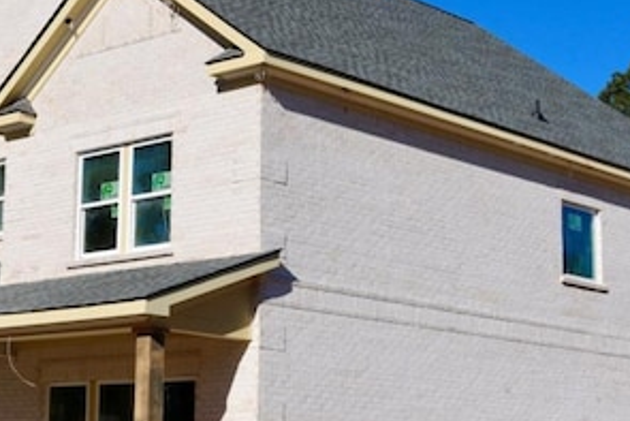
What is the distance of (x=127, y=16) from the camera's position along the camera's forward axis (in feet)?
68.8

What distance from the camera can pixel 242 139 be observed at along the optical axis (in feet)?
62.5

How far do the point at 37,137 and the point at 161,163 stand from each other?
101 inches

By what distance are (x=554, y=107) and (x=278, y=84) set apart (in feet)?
27.8

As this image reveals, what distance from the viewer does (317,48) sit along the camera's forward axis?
20336 mm

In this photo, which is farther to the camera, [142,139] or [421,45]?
[421,45]

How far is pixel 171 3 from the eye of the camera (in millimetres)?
20256

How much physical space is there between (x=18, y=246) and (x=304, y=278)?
193 inches

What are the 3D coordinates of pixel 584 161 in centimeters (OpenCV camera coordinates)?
(415, -76, 2416)

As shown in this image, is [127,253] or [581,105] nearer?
[127,253]

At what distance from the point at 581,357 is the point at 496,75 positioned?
508 centimetres

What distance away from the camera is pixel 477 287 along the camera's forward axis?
22.2 metres

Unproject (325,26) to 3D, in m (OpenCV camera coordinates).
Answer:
(0.15, -2.63, 21.97)

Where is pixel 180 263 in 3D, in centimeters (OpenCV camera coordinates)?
(-171, 68, 1942)

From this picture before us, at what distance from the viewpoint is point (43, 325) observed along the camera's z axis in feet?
61.1

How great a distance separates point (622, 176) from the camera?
82.2 feet

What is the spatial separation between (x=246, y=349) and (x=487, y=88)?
7761mm

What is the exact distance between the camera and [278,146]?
19.2 m

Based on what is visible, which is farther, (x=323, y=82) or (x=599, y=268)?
(x=599, y=268)

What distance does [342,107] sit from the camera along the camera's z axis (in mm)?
20219

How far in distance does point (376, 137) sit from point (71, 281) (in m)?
4.56
